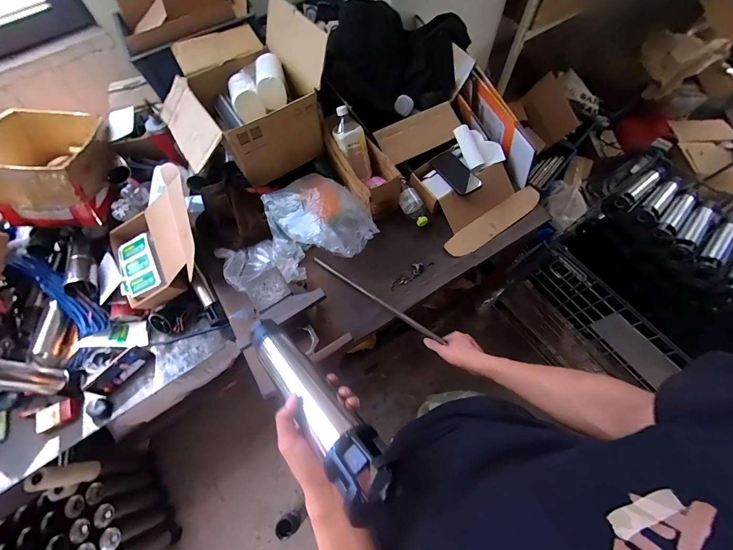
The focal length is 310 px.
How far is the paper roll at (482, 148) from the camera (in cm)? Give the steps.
Opposite edges: (464, 124), (480, 169)
True size ≈ 15.0 cm
Apparent size = sqrt((480 - 464)^2 + (169 - 124)^2) = 48 px
Distance from the camera = focal length * true size / apparent size = 310 * 15.0 / 48 = 96.9 cm
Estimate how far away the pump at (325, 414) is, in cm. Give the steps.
Opposite edges: (260, 320), (374, 519)
True size ≈ 32.1 cm
Apparent size = sqrt((374 - 260)^2 + (519 - 320)^2) = 229 px
Distance from the camera = focal length * true size / apparent size = 310 * 32.1 / 229 = 43.5 cm
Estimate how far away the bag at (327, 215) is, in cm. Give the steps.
Opposite edges: (263, 195), (374, 236)
True size ≈ 32.9 cm
Apparent size = sqrt((374 - 263)^2 + (236 - 195)^2) = 118 px
Distance from the camera = focal length * true size / apparent size = 310 * 32.9 / 118 = 86.4 cm
